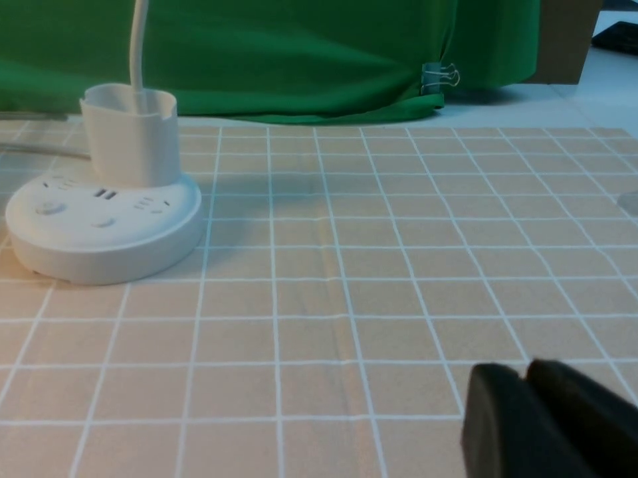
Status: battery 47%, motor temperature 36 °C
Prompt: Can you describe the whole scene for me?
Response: A table is covered with a light brown cloth that has a white grid on it. A round white object with an upright holder-like part and a pale cord or stem rising from it stands on the left, and dark gripper tips show at the lower right. Green fabric hangs across the back, with a metal clip near its right end.

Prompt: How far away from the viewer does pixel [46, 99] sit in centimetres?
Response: 57.6 centimeters.

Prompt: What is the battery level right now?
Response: 47%

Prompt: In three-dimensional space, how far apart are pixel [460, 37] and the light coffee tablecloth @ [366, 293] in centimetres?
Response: 35.5 centimeters.

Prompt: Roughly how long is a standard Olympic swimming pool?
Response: An Olympic swimming pool is 50 metres long.

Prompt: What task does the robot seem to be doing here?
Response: Unclear; possibly approaching the white device

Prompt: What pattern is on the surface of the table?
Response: It has a grid of white lines on a light brown background.

